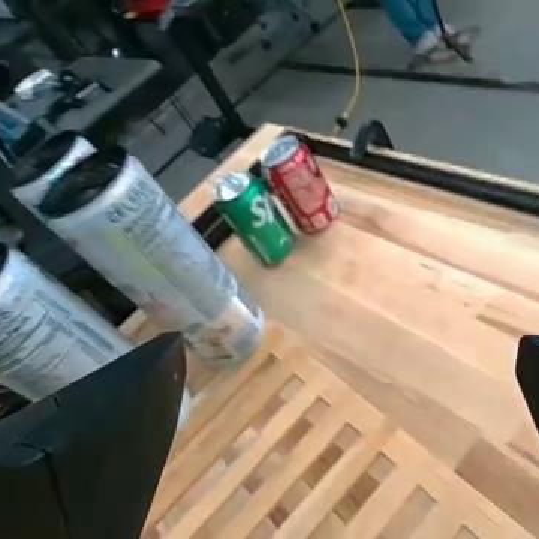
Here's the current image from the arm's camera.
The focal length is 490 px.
1. To look directly at the black lid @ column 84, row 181, should a person sharing the camera's viewpoint turn right or left?
Left.
2. Would pushing the black lid to the left, as seen from the camera, move it toward the green can @ column 243, row 199?
No.
3. Considering only the black lid and the red can @ column 294, row 172, is the black lid in the background or the foreground?
The foreground.
